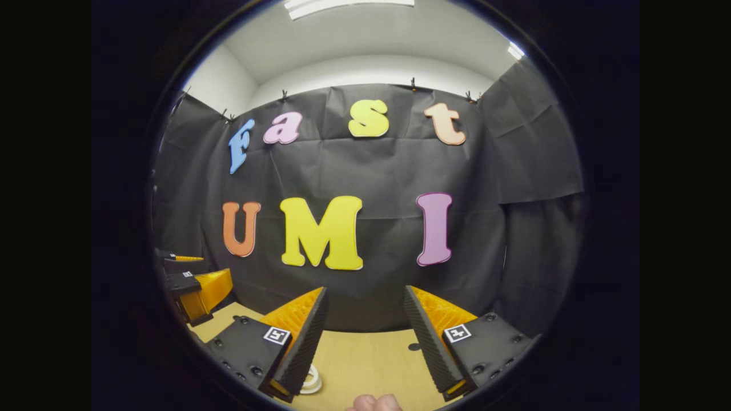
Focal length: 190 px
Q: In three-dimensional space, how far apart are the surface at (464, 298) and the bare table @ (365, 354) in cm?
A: About 50.7 cm.
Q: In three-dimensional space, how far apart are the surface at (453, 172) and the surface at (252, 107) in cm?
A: About 154.8 cm.
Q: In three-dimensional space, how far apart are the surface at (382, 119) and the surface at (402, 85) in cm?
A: About 34.8 cm.
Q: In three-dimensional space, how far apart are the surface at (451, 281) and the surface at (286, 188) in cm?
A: About 85.7 cm.
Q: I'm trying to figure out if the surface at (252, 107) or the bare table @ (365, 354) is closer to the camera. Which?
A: The bare table @ (365, 354).
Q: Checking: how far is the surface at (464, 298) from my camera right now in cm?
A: About 68.9 cm.
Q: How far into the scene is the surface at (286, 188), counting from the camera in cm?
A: About 78.9 cm.
